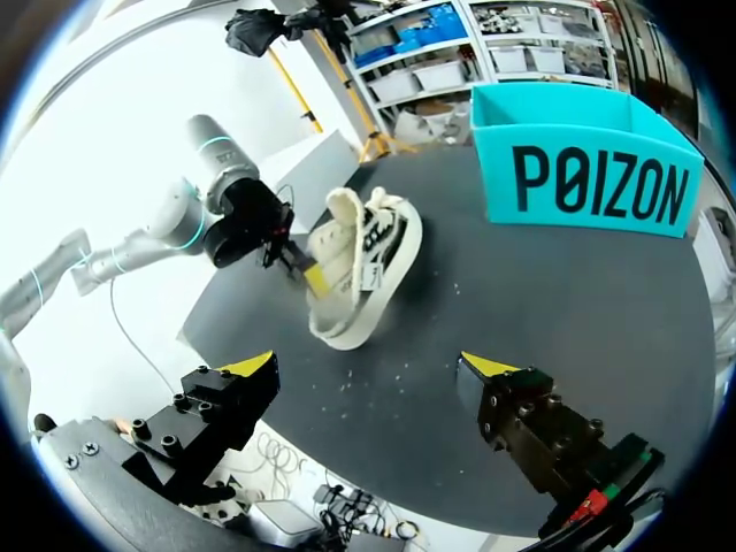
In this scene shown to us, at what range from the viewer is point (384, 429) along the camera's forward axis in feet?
0.729

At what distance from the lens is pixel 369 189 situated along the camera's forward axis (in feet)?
1.837

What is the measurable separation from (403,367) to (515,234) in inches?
9.49

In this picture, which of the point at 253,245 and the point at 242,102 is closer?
the point at 253,245

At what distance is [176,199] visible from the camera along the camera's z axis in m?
0.246

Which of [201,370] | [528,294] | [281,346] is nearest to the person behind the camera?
[201,370]

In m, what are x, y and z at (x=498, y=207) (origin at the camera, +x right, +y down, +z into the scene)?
(0.185, -0.095, 0.306)

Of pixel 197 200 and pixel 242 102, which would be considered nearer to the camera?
pixel 197 200

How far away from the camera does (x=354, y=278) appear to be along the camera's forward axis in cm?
28.4

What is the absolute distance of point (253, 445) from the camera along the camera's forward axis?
3.343 feet

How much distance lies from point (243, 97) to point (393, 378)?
2.040 meters

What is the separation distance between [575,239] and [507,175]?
13.5 cm

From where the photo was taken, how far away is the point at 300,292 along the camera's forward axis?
0.425m

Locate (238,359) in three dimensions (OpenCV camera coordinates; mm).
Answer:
(-245, 161, 388)

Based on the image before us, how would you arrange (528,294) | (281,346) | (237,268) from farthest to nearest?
(237,268)
(281,346)
(528,294)

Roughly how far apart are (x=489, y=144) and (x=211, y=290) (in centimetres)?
76.8

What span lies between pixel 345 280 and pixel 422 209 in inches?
8.21

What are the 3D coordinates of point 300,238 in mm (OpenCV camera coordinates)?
(-161, -81, 551)

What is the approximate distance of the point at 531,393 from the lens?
0.207ft

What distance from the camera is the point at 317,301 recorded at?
290mm

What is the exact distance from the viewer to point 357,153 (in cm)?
226.2

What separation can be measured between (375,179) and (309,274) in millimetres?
393

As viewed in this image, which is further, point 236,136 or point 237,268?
point 236,136
